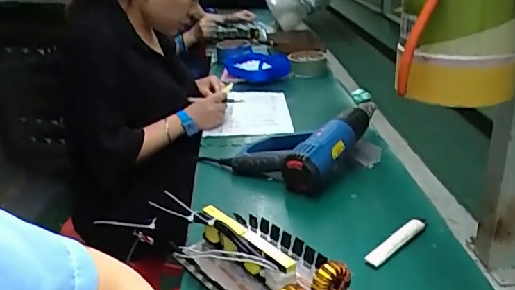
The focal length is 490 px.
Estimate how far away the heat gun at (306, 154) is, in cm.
94.4
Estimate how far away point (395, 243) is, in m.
0.69
